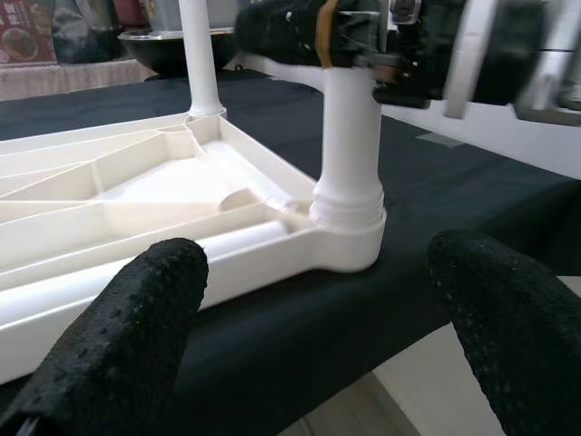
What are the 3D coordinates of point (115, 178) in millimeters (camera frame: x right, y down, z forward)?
(-179, -39, 371)

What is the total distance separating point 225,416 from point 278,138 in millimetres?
348

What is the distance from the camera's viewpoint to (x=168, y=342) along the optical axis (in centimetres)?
7.4

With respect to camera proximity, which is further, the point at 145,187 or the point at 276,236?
the point at 145,187

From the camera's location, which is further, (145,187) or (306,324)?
(145,187)

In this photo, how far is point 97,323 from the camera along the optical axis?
6.1 centimetres

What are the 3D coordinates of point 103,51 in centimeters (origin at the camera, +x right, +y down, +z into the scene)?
(-57.2, -50.1, 111.0)

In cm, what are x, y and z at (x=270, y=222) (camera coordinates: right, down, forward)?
(-1.7, 0.3, 26.9)

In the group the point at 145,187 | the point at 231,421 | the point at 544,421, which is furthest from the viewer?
the point at 145,187

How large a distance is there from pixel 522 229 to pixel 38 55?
1268 millimetres

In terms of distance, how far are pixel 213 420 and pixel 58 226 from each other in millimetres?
175

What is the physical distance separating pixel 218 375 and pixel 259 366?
0.03 metres

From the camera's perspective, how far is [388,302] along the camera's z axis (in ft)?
0.85

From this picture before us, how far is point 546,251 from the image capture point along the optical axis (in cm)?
35.2

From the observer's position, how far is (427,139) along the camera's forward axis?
1.575ft

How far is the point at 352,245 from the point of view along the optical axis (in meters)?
0.25

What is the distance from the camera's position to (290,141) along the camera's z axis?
1.569ft

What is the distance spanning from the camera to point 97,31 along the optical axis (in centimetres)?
108.3

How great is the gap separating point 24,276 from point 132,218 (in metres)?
0.09

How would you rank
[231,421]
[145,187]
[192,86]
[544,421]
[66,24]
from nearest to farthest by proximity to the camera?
1. [544,421]
2. [231,421]
3. [145,187]
4. [192,86]
5. [66,24]

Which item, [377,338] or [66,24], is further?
[66,24]

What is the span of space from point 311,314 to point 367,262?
0.178 ft

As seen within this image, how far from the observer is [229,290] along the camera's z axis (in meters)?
0.23
